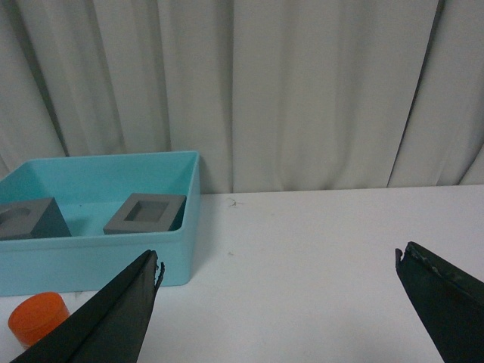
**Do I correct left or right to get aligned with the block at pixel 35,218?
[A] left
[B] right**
A

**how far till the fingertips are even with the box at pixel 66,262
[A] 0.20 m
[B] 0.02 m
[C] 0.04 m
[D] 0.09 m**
A

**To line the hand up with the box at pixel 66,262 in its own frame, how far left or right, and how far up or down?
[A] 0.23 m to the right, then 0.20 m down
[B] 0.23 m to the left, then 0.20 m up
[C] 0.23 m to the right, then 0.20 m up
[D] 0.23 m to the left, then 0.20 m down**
D

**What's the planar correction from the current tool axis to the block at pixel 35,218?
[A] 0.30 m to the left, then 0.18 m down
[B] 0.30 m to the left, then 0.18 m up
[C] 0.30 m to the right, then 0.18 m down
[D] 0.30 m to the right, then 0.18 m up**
A

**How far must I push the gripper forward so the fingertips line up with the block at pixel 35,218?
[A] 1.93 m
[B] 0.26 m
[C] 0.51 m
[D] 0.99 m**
B

